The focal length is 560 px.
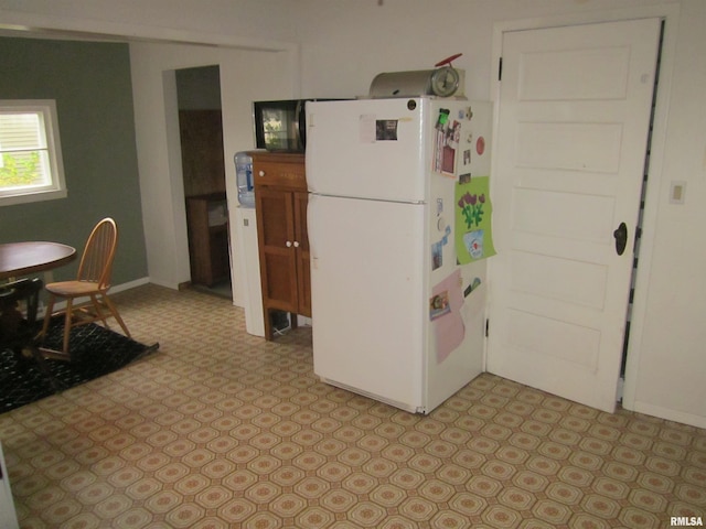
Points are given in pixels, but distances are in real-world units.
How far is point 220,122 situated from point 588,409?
14.3 feet

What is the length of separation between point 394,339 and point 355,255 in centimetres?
51

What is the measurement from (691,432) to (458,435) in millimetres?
1197

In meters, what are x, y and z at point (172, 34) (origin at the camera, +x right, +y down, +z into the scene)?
(-1.04, -1.33, 3.26)

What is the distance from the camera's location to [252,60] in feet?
14.4

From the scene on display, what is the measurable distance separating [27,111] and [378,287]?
138 inches

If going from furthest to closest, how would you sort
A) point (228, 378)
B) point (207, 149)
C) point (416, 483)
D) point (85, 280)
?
point (207, 149) → point (85, 280) → point (228, 378) → point (416, 483)

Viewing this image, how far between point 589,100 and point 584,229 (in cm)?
68

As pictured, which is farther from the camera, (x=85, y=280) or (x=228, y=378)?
(x=85, y=280)

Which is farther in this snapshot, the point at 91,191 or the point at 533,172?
the point at 91,191

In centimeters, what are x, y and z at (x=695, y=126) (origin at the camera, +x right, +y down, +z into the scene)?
(163, -66, 270)

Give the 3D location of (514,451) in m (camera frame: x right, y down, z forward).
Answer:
(0.80, 0.93, 2.81)

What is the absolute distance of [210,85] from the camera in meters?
5.74

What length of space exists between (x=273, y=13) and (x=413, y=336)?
96.7 inches

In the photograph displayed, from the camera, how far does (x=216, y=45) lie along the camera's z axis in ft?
12.0

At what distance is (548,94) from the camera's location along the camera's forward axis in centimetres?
307

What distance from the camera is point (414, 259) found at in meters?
2.90

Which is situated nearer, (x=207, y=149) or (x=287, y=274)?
(x=287, y=274)

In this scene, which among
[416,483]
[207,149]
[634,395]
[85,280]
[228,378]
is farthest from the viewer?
[207,149]

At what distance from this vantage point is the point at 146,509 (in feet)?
8.04

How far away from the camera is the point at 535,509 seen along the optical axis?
2.39m

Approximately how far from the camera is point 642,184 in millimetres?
2873

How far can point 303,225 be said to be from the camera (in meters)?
3.80
